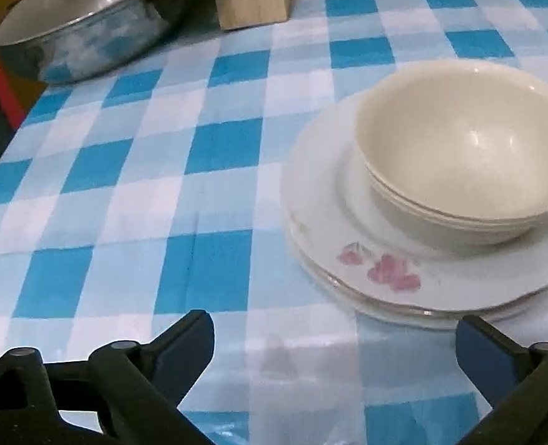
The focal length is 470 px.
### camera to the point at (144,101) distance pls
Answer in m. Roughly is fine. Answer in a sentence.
The estimated depth of the point at (144,101) from the camera is 0.41 meters.

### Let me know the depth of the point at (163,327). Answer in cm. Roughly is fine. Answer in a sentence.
Measured from the camera, the point at (163,327) is 25 centimeters away.

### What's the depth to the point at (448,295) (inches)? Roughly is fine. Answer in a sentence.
From where the picture was taken, the point at (448,295) is about 8 inches away.

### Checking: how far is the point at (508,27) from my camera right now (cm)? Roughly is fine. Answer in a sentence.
The point at (508,27) has a depth from the camera of 39 centimeters.

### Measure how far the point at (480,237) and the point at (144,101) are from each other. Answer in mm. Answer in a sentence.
Taking depth into account, the point at (480,237) and the point at (144,101) are 323 millimeters apart.

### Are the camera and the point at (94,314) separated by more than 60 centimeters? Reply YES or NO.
NO.

